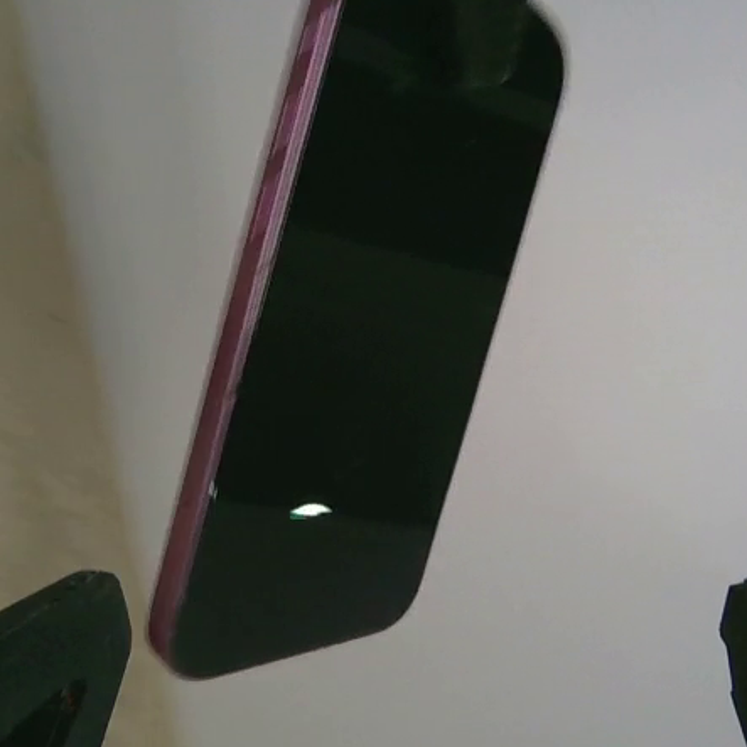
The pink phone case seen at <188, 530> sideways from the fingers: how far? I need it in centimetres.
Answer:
3.9 to the left
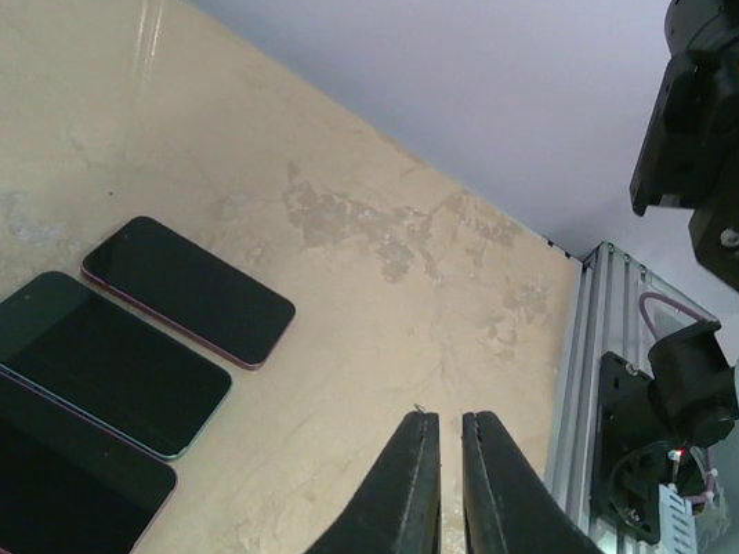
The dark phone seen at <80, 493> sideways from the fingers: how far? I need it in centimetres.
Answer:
20.1 to the left
